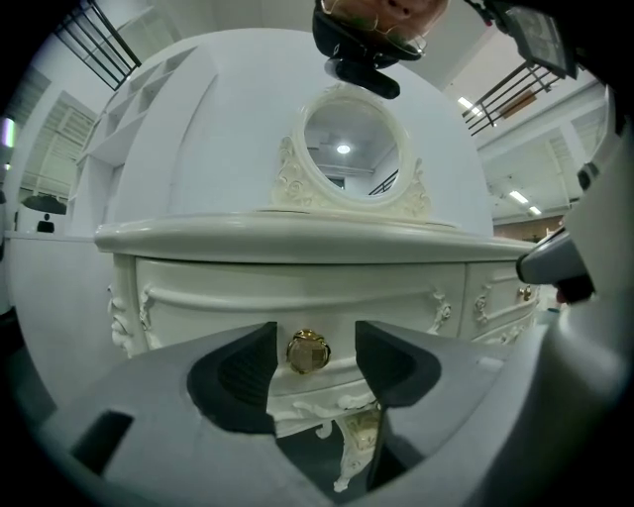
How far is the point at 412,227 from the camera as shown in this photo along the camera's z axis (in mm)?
120

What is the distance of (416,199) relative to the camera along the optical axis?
21.94 inches

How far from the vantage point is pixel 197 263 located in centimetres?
9.8

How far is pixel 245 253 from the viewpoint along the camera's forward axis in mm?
100

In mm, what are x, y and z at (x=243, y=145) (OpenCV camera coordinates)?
(-316, -458, 523)

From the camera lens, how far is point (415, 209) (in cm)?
55.4

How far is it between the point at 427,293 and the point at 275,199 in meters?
0.512

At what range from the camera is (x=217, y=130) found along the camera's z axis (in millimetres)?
509

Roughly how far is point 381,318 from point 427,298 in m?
0.055

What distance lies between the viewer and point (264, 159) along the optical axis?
20.92 inches

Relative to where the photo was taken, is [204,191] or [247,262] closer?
[247,262]

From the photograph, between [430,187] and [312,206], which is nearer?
[312,206]

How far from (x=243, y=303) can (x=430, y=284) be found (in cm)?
17.0

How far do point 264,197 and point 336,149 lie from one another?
36.9 centimetres

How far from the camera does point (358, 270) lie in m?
0.116

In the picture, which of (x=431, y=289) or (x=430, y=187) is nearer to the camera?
(x=431, y=289)

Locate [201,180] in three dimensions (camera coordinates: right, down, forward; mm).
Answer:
(-491, -303, 509)

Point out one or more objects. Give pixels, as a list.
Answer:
- knob (308, 351)
